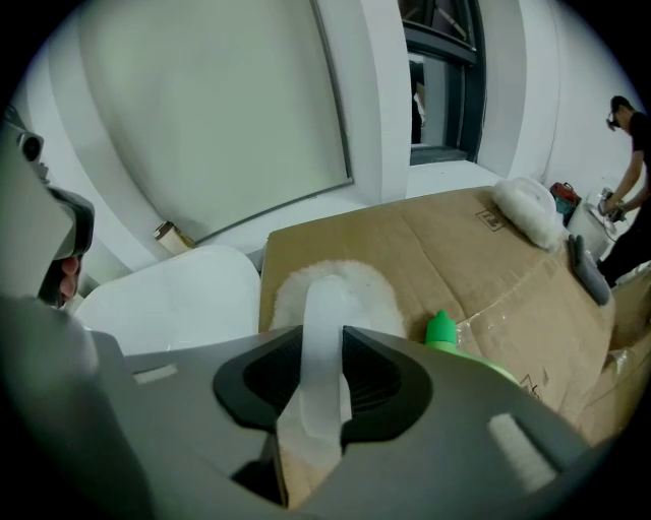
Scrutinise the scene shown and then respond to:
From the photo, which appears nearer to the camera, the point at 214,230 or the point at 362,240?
the point at 362,240

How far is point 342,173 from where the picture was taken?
534mm

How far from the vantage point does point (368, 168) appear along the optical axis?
41.6cm

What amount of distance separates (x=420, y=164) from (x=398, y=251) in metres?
0.751

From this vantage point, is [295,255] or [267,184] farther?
[267,184]

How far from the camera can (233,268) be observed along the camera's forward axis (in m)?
0.320

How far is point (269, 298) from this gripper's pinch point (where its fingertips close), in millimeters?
120

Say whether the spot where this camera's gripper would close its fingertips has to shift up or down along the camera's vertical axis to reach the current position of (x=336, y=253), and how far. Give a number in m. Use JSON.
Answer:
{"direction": "up", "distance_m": 0.057}

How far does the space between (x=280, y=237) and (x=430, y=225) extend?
27.3 cm

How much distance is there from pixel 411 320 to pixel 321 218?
226 millimetres

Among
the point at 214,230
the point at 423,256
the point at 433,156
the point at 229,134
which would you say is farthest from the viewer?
the point at 433,156

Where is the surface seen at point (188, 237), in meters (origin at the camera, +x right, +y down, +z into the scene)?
(-0.601, -0.083, 0.543)

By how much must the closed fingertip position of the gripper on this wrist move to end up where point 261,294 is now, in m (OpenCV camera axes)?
(-0.085, 0.003, 0.104)

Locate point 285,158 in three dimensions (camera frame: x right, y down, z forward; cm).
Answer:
(-13.2, -32.5, 45.5)

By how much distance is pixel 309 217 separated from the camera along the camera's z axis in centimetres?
51.2

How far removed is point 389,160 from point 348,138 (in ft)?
0.614

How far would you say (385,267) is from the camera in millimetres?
206

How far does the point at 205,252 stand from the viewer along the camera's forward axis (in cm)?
37.7

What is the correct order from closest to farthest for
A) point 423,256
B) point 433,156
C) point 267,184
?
point 423,256
point 267,184
point 433,156

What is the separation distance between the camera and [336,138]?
441 mm

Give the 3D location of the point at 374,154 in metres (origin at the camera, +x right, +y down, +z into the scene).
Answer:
(0.134, -0.272, 0.359)

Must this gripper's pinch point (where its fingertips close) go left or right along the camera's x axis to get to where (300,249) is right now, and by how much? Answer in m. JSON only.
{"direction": "left", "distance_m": 0.034}

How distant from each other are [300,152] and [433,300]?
0.538m

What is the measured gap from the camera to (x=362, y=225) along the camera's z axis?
26.2 centimetres

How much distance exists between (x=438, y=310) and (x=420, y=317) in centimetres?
2.6

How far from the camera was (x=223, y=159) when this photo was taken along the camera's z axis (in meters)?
0.399

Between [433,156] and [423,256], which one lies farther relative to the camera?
[433,156]
